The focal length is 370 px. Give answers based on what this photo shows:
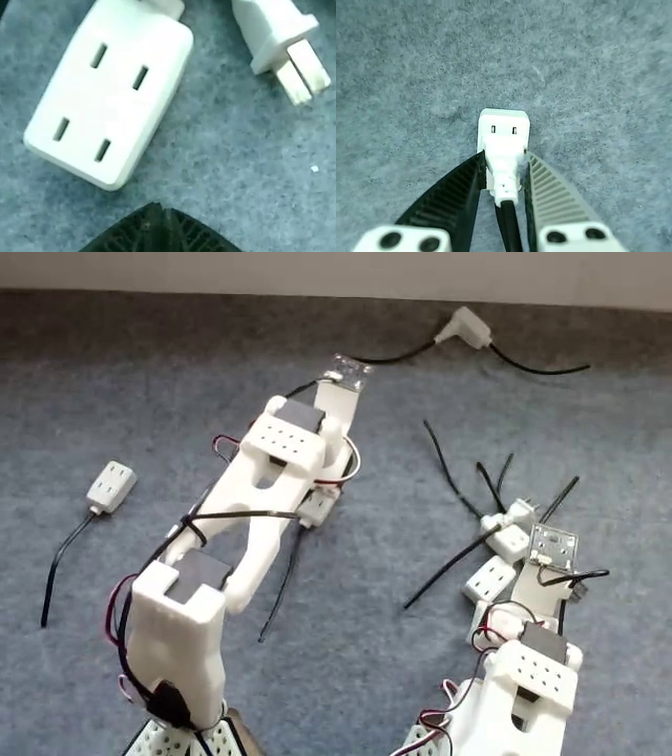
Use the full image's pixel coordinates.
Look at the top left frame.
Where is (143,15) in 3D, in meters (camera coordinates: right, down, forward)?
(-0.006, -0.030, 0.104)

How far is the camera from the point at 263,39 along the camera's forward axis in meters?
0.107

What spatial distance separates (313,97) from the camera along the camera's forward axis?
0.120 m

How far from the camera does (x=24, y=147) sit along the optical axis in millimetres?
124

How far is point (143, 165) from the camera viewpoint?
0.122 meters

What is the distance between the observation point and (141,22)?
0.104 metres

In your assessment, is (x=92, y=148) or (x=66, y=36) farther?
(x=66, y=36)

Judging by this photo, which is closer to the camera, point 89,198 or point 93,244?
point 93,244

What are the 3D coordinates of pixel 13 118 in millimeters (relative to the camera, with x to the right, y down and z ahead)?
(-49, -2, 123)

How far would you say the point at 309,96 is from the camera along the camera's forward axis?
111mm

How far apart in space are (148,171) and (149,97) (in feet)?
0.097

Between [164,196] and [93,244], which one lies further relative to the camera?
[164,196]

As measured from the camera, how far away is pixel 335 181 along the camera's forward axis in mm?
119

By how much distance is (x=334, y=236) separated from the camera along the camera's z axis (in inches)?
4.69

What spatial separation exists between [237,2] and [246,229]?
7.1cm

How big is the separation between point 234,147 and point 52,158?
55mm

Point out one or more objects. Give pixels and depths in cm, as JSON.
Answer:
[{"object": "two-prong plug", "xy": [271, 28], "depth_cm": 10.2}, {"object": "white outlet block", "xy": [111, 89], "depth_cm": 10.3}]

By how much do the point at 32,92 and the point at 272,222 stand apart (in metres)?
0.088
